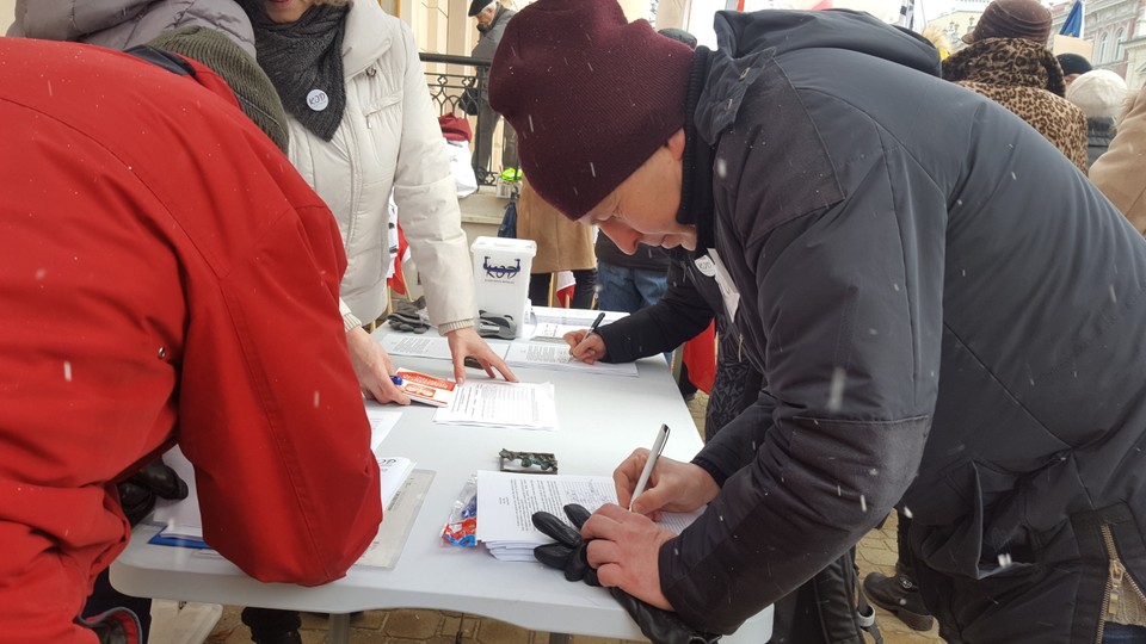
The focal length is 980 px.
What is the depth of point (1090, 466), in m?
1.207
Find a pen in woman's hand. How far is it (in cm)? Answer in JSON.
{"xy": [649, 463], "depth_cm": 148.6}
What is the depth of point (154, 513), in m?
1.424
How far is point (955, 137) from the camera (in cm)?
114.7
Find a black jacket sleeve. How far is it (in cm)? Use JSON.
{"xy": [659, 321], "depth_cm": 225.3}
